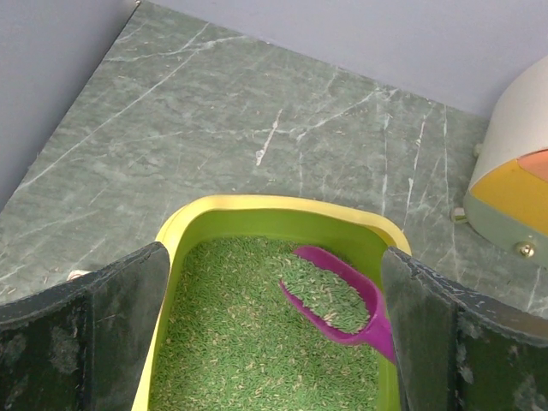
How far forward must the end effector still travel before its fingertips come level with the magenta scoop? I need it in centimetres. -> about 2.1 cm
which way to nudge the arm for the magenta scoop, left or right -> right
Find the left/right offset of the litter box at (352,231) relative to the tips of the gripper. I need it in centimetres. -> right: 7.2 cm
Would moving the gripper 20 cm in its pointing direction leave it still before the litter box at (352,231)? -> no
